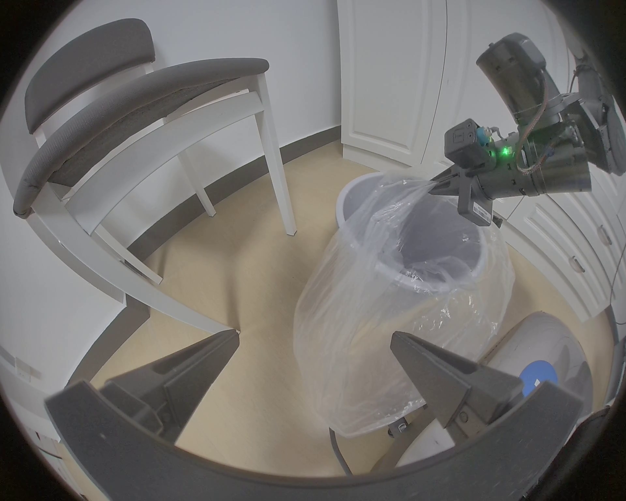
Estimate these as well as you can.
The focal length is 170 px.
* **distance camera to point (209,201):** 22.8 inches
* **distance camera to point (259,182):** 29.1 inches
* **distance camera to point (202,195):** 21.3 inches
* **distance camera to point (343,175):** 28.1 inches
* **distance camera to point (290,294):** 16.1 inches
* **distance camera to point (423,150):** 19.9 inches
